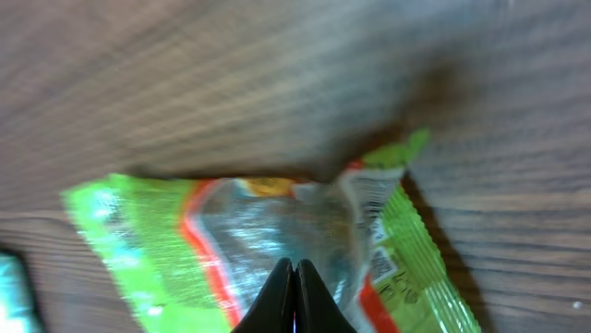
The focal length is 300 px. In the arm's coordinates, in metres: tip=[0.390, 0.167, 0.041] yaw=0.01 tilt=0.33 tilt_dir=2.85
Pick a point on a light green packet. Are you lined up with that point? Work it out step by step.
Light green packet: pixel (407, 285)
Going straight down, the gripper lands at: (321, 216)
Error right in the image ≈ 0.039 m
Error up in the image ≈ -0.025 m
Image right, in the arm's axes = (cos(yaw), sin(yaw)) = (cos(0.01), sin(0.01)) = (1.000, 0.010)
Image up, in the arm's axes = (-sin(yaw), cos(yaw)) = (-0.010, 1.000)
Move = error right * image right + error up * image up = 0.039 * (1.000, 0.010) + (-0.025) * (-0.010, 1.000) = (0.039, -0.025) m
New position = tip + move = (0.390, 0.167) + (0.039, -0.025) = (0.429, 0.142) m
Distance to move = sqrt(0.039^2 + (-0.025)^2) = 0.046 m
Lined up (within 0.02 m)? 0.046 >= 0.02, so no
